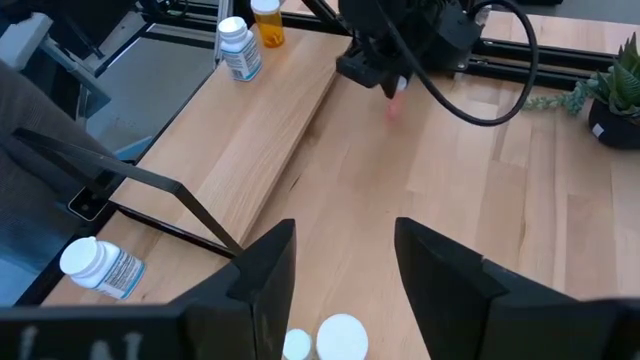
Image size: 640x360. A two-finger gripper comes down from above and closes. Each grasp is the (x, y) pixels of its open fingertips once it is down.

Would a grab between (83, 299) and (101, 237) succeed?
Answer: Yes

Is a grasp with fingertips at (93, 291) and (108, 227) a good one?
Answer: No

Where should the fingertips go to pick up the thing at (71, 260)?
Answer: [[84, 294], [112, 238]]

